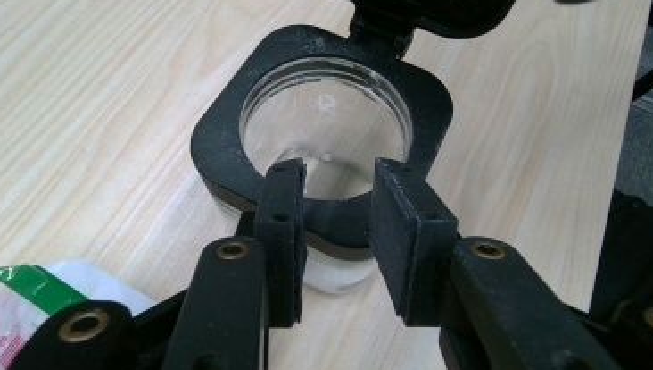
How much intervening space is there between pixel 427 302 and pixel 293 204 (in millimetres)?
36

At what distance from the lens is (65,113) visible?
0.724 feet

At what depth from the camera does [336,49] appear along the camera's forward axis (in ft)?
0.46

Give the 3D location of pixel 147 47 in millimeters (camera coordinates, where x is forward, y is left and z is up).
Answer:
(246, 115, 88)

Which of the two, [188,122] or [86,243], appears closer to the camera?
[86,243]

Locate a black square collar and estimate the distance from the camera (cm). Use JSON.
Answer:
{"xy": [231, 113], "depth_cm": 12.8}

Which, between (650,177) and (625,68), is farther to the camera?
(650,177)

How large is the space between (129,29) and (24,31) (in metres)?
0.07

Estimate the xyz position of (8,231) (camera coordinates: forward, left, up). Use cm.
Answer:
(18.8, 16.1, -2.3)

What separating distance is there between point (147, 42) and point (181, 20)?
1.08 inches

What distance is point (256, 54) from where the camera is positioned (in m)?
0.14

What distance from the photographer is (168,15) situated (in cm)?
25.9

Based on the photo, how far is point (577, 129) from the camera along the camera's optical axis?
0.24 metres

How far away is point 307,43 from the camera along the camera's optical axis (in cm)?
14.1

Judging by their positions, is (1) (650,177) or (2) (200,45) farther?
(1) (650,177)

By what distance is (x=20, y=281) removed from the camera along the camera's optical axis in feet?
0.48

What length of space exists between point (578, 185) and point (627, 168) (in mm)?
1009

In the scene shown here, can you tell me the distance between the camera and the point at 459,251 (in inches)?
2.96
